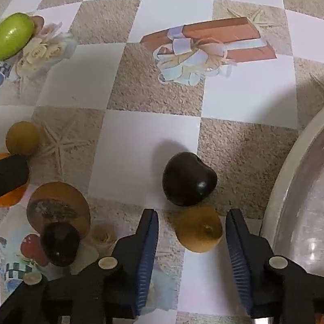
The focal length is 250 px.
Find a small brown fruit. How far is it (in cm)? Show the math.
Pixel: (200, 229)
Opposite edges: (176, 237), (221, 222)
Span in the image = √((221 - 176)² + (237 - 222)²) = 47 px
Physical span ≈ 2.5 cm
Depth = focal length · physical span / span in the image = 250 · 2.5 / 47 = 13.3 cm
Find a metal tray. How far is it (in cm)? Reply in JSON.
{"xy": [313, 125], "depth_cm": 12.4}
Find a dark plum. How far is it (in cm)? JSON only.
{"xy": [189, 178], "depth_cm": 12.9}
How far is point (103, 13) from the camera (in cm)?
19.8
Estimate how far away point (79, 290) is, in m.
0.06
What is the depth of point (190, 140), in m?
0.16
